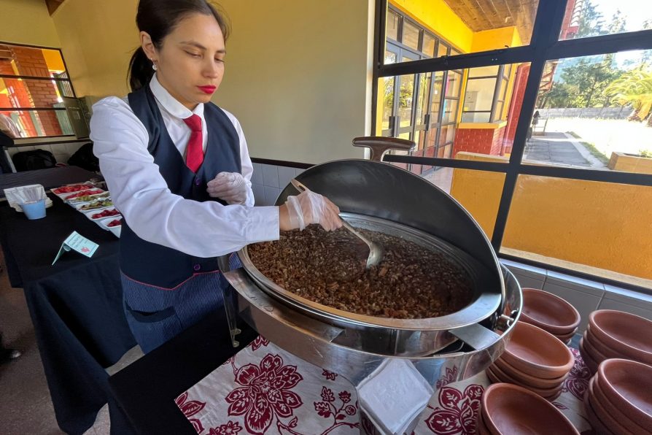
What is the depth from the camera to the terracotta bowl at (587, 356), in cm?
67.5
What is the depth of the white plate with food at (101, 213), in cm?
185.5
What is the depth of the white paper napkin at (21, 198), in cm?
205.3
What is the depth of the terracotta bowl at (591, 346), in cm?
66.1
